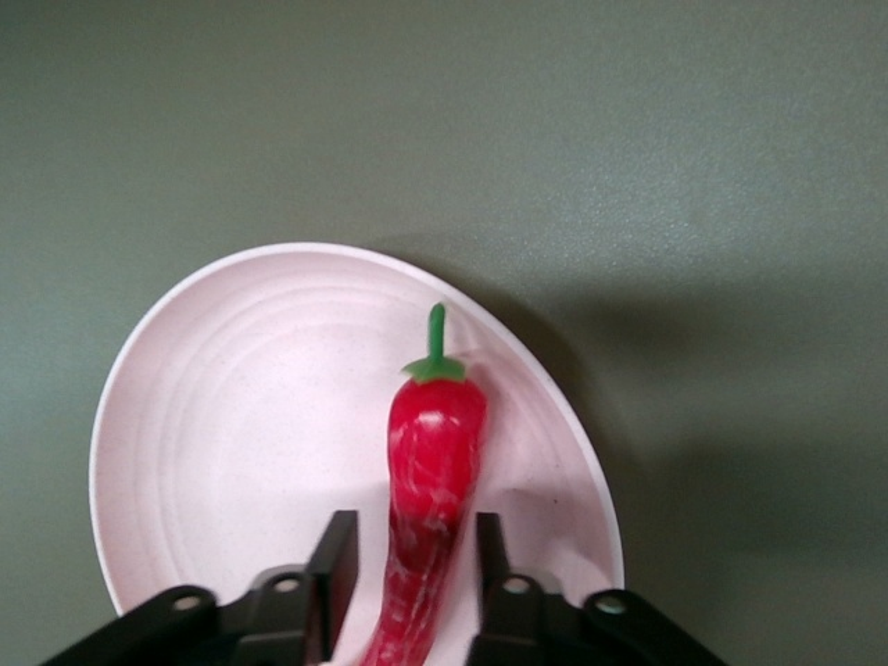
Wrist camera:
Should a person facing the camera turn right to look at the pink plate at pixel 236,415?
Yes
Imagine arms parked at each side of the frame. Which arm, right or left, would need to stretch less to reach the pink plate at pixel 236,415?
Left
